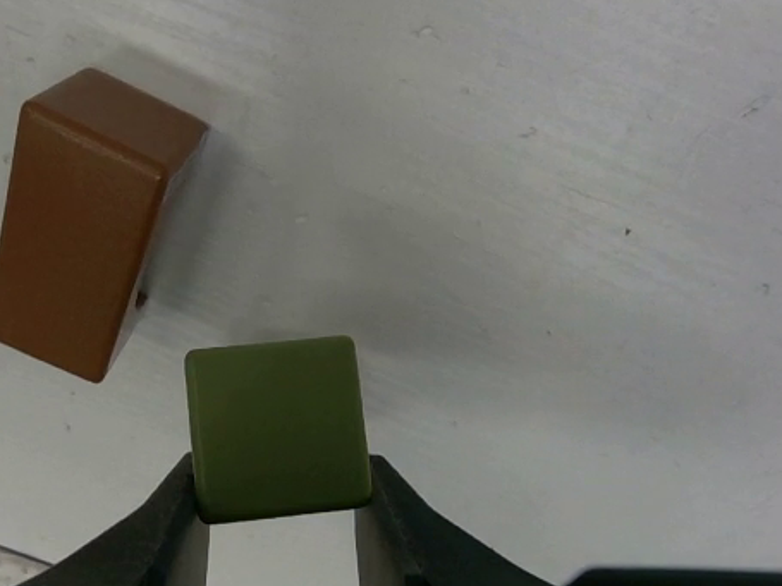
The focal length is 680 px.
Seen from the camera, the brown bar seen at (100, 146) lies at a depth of 126 mm.
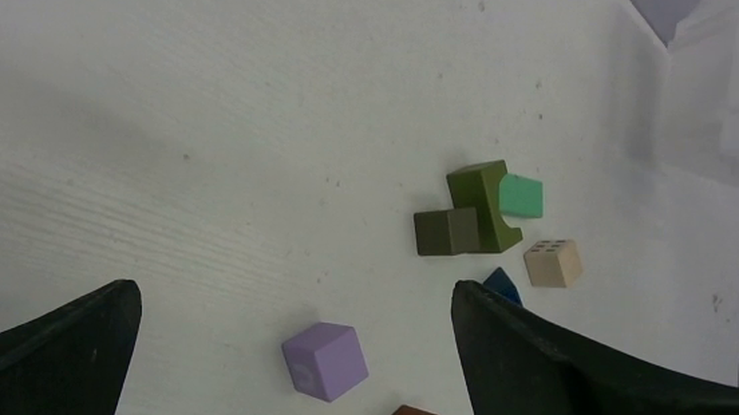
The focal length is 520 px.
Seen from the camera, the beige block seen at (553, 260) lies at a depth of 403 mm.
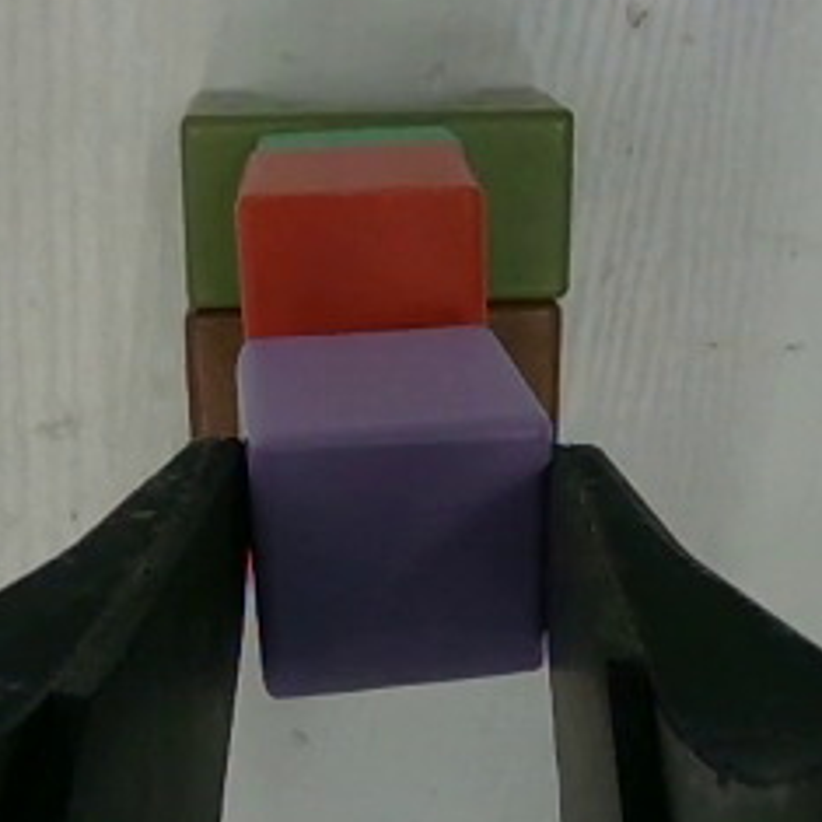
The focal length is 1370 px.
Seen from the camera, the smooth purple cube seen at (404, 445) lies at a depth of 138 mm.
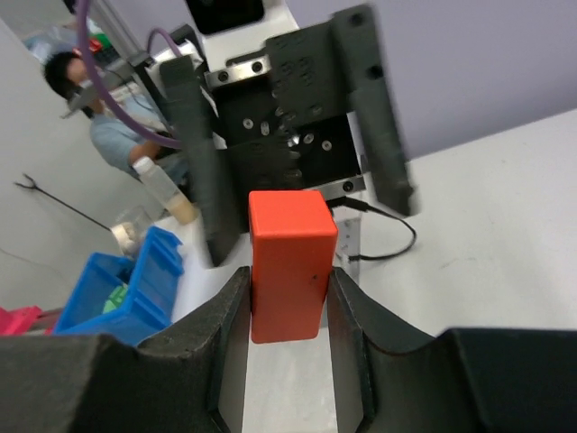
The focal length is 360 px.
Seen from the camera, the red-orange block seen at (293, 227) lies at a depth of 127 mm.
